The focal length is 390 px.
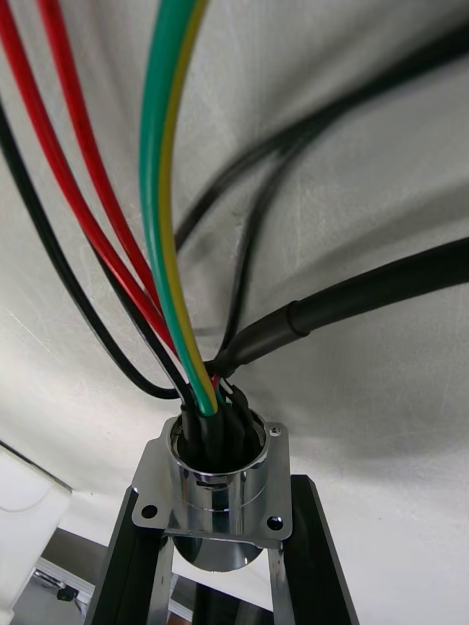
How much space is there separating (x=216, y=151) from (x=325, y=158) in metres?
0.020

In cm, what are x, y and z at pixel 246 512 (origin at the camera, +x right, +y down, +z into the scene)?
(0.3, 4.5, 8.8)

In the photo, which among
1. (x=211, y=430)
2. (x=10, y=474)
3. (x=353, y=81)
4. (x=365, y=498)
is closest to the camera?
(x=353, y=81)

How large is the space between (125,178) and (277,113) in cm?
3.8

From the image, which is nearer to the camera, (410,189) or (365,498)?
(410,189)

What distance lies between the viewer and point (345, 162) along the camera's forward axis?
6.6 centimetres

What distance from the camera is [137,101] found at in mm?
74

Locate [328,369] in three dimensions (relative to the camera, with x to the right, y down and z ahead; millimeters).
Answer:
(24, 15, 102)

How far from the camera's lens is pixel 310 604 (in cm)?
7.0

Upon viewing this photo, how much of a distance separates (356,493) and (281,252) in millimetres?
104

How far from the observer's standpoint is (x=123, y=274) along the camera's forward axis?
0.080 m

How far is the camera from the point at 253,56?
0.061 m

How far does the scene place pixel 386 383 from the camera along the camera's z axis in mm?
97

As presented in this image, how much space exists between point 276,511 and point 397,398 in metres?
0.041

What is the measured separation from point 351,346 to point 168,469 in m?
0.056

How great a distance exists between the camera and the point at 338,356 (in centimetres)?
9.7

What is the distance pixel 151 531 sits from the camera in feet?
0.280

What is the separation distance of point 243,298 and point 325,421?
49mm

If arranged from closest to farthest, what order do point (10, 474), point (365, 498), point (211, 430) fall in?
point (211, 430) < point (365, 498) < point (10, 474)

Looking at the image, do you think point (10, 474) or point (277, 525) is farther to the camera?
point (10, 474)

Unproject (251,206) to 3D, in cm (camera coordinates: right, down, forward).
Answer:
(0.3, -2.1, 7.9)

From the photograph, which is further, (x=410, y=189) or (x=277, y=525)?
(x=277, y=525)

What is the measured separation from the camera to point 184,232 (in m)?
0.090
